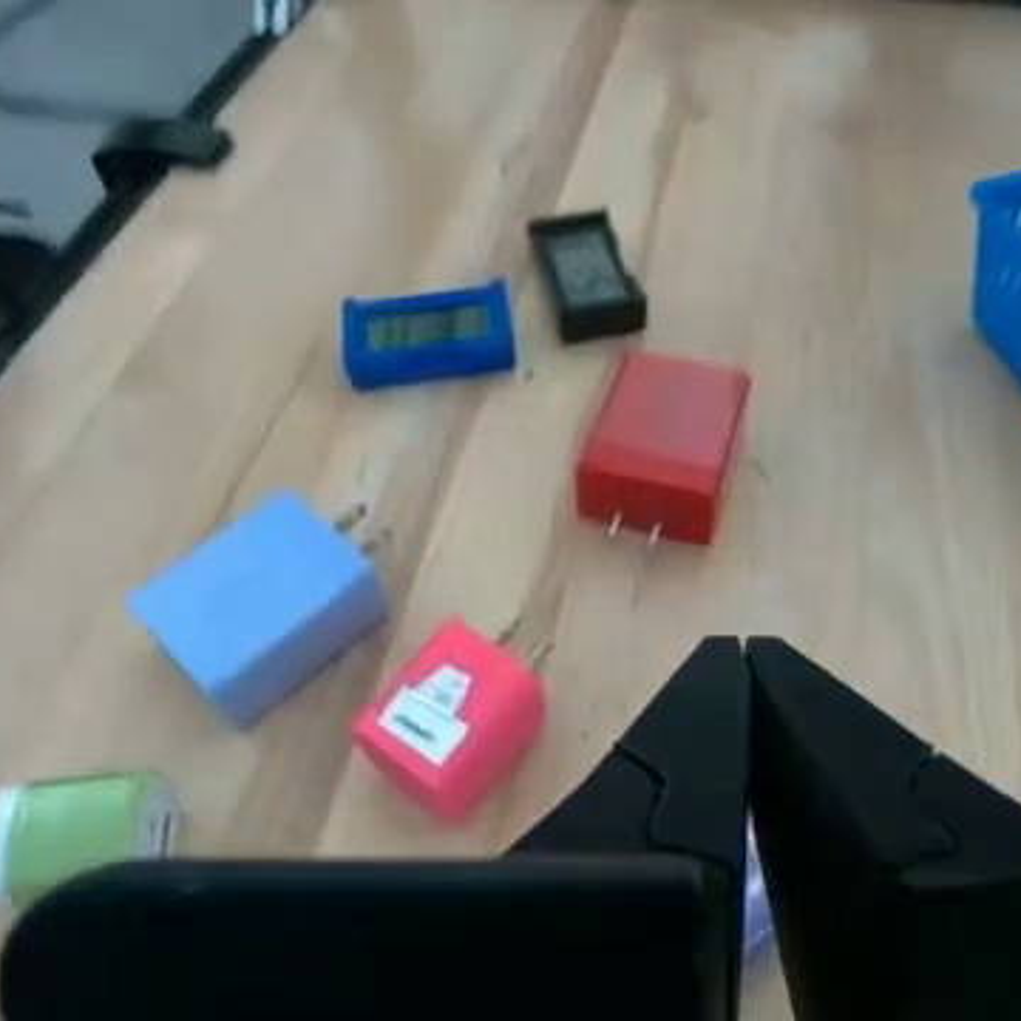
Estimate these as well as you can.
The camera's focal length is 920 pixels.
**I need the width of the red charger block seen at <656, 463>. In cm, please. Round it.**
I'd put it at 4 cm.

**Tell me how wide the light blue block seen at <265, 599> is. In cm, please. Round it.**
Close to 5 cm.

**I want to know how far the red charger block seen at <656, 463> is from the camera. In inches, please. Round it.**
I'd estimate 11 in.

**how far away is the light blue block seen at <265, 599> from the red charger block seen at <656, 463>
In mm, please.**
Around 118 mm, point to point.

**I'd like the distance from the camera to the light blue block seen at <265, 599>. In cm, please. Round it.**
25 cm or so.

